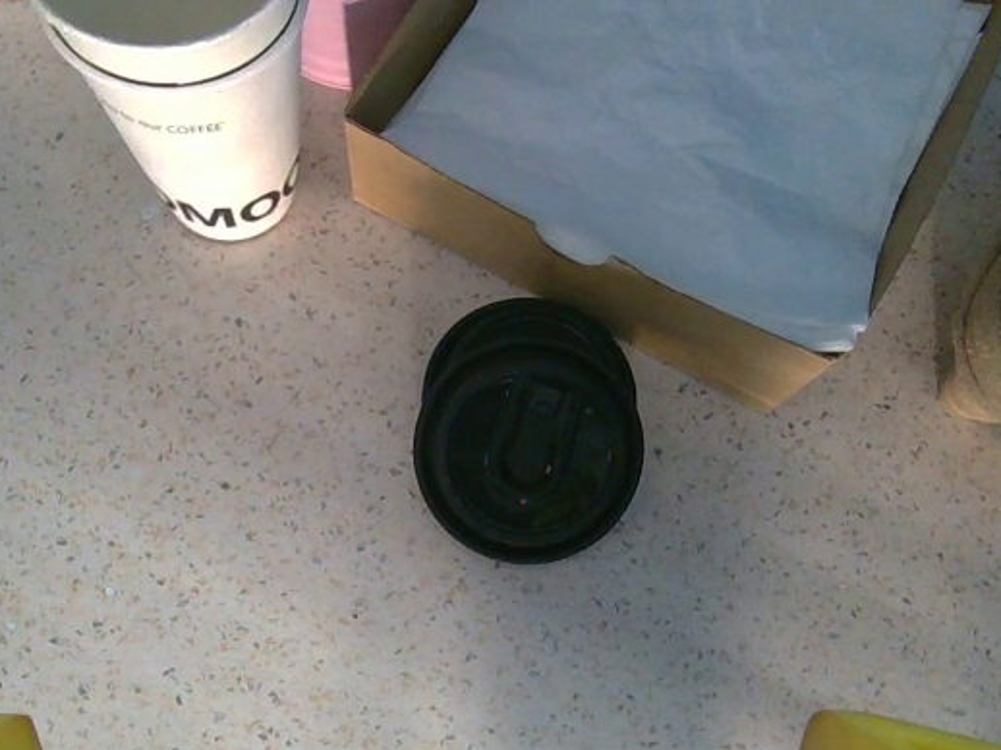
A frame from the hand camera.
<question>Turning the picture 90 degrees clockwise into portrait, which half would hold the pink cup, the bottom or top?</question>
<answer>top</answer>
<question>Should a gripper that must stay clear of the black lid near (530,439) avoid moving right from the pink cup, as seen by the camera?</question>
<answer>yes</answer>
